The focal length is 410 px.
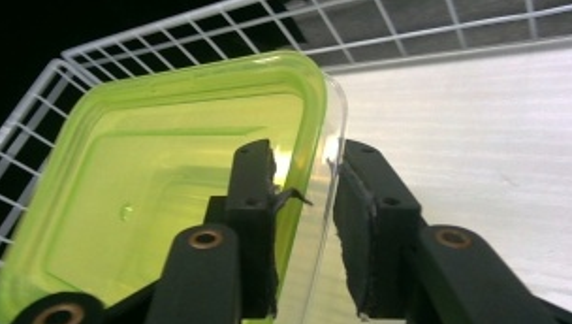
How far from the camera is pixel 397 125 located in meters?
0.167

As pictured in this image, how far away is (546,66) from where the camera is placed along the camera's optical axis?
5.74 inches

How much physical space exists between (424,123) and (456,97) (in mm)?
16

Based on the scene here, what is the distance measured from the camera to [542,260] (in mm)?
116

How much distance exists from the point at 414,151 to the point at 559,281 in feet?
0.201

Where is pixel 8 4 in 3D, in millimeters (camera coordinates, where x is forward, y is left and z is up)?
(1003, 714, 404)

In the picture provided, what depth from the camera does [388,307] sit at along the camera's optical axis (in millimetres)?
80

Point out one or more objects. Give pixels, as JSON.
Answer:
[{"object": "translucent green rectangular container", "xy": [153, 179]}, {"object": "white wire basket", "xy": [12, 159]}]

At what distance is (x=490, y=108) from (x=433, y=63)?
0.035 m

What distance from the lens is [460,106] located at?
15.5 centimetres

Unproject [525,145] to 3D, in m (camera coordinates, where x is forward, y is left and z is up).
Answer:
(0.135, -0.078, 0.005)

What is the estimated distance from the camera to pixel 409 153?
0.157 metres

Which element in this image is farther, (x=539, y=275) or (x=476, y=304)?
(x=539, y=275)

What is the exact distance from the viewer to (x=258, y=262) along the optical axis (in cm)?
7.9

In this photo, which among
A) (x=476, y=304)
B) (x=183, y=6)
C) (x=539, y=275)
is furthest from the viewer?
(x=183, y=6)

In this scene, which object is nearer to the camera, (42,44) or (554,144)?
(554,144)

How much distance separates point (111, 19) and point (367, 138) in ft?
4.227

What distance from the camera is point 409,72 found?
178 mm
